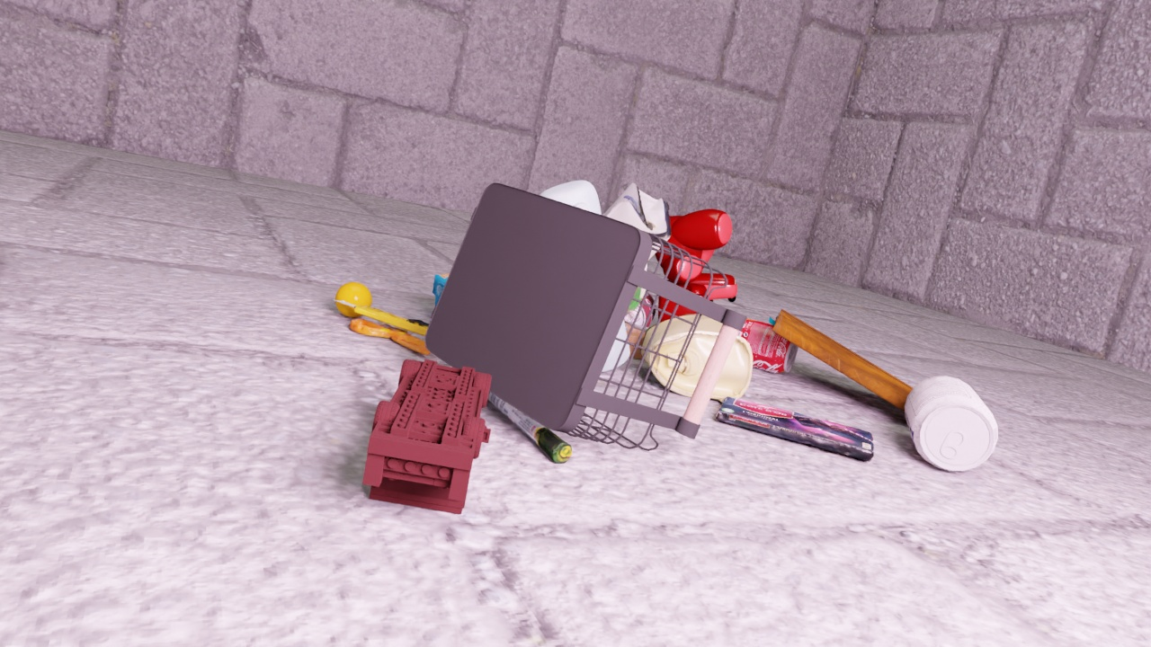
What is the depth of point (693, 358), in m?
0.90
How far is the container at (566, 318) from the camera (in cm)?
70.3
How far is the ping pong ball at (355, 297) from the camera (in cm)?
92.6
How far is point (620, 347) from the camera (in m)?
0.85
